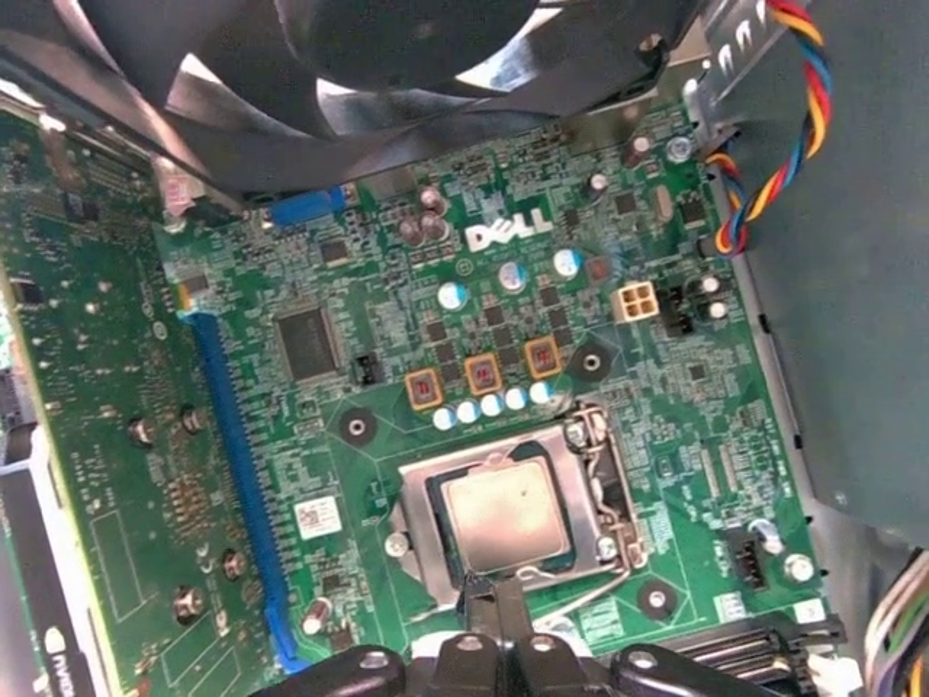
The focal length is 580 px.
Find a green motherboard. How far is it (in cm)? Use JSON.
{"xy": [398, 337], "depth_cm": 18.0}
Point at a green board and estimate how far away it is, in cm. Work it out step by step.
Location: (685, 398)
Edges: (264, 485), (753, 349)
Apparent span = sqrt((753 - 264)**2 + (485 - 349)**2) = 508 px
Physical span ~ 15.8 cm
Depth = focal length * physical span / apparent span = 580 * 15.8 / 508 = 18.0 cm
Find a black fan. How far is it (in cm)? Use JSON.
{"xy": [317, 93], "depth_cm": 10.4}
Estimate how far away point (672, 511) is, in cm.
17.6
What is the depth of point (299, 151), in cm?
11.8
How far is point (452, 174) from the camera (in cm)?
17.9
